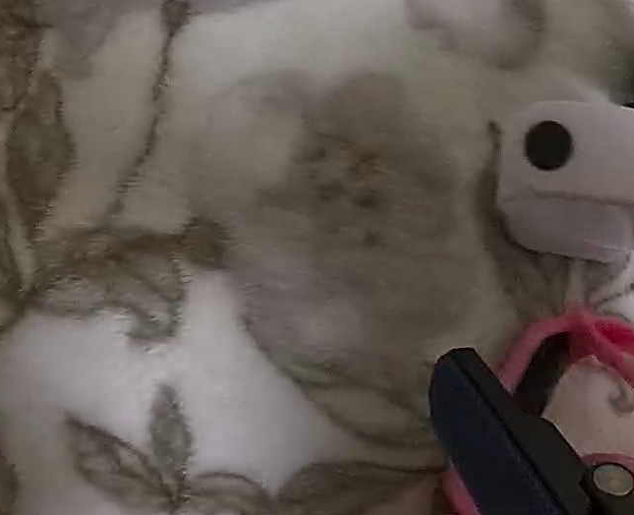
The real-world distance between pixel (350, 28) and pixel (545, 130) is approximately 5.9cm.
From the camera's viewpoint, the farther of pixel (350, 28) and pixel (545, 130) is pixel (350, 28).
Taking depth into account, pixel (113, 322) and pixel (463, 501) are 9.4cm apart.
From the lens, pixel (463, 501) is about 13.8cm away.
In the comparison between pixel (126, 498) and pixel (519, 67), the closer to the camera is pixel (126, 498).
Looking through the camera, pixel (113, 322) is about 12.6cm away.
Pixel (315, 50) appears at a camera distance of 14.1cm.
